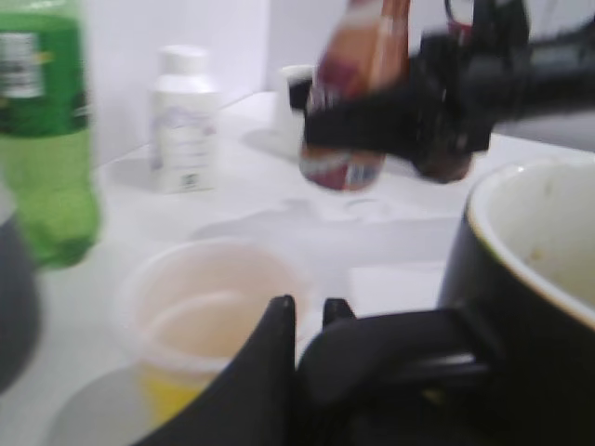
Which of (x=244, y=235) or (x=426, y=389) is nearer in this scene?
(x=426, y=389)

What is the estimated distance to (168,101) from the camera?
37.2 cm

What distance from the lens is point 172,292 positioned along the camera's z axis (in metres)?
0.195

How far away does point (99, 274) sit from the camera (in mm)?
307

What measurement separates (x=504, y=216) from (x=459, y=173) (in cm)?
40.4

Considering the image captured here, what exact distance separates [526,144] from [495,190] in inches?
23.90

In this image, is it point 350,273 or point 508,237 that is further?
point 350,273

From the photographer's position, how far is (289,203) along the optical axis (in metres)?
0.418

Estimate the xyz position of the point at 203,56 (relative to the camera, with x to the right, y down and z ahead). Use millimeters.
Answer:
(-79, -126, 384)

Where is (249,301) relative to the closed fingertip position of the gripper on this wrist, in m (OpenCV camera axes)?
(-0.024, 0.006, 0.079)

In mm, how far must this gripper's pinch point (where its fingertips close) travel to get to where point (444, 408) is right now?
52

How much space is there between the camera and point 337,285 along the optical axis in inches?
12.52

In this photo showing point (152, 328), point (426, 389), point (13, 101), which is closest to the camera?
point (426, 389)

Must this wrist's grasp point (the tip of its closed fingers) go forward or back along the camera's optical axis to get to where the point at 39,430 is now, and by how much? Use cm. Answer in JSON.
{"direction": "forward", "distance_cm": 8.7}

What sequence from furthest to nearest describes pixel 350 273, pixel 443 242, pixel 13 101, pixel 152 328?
pixel 443 242 > pixel 350 273 > pixel 13 101 > pixel 152 328

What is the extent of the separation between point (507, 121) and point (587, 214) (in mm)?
138

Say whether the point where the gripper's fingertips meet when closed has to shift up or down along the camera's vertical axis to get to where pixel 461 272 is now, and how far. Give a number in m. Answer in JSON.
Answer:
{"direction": "up", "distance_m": 0.024}

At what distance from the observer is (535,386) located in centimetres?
6.6

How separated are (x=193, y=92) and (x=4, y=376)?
24.4 cm

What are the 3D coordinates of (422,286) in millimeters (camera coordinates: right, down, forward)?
(89, 57, 326)

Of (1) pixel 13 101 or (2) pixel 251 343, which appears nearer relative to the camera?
(2) pixel 251 343

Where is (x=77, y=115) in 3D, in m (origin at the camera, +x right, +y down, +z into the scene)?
(-0.132, -0.055, 0.276)

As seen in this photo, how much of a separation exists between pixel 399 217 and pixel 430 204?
1.94 inches

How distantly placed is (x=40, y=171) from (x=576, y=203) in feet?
0.903

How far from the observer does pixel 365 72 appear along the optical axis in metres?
0.257

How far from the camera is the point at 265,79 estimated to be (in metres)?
0.760

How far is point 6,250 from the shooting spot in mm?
206
